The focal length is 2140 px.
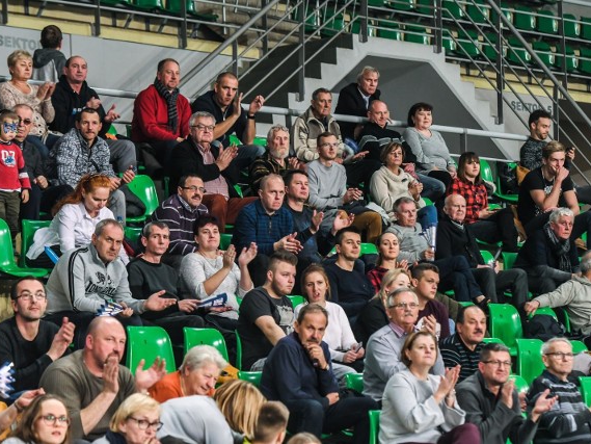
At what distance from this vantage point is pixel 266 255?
13.5 meters

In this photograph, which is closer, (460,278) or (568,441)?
(568,441)

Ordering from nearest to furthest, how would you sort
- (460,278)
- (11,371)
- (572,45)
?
(11,371)
(460,278)
(572,45)

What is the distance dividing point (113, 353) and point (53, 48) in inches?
256

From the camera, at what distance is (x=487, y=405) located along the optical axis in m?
11.5

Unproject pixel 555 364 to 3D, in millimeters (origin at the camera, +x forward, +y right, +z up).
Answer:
(12130, 1474, -808)

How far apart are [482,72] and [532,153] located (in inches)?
85.0

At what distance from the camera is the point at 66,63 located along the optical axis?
15.2 metres

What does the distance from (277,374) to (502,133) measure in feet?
28.3

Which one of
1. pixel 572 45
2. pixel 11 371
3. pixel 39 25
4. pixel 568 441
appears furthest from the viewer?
pixel 572 45

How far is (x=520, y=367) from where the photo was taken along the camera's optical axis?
13267 mm

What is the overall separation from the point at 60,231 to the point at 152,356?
165cm

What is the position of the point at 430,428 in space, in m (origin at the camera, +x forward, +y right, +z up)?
(10.67, 0.67, -1.03)

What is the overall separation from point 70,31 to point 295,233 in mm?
6163

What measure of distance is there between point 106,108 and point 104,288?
6995mm

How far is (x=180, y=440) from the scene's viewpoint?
30.8ft

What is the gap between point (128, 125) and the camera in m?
16.9

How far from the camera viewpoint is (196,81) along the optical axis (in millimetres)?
19780

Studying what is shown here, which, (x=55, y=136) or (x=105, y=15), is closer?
(x=55, y=136)

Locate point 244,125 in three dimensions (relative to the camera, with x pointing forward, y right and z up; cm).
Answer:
(1631, -39, 74)

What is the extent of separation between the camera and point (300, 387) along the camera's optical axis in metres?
10.8

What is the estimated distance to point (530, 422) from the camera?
1146 cm

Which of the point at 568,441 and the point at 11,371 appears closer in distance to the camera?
the point at 11,371
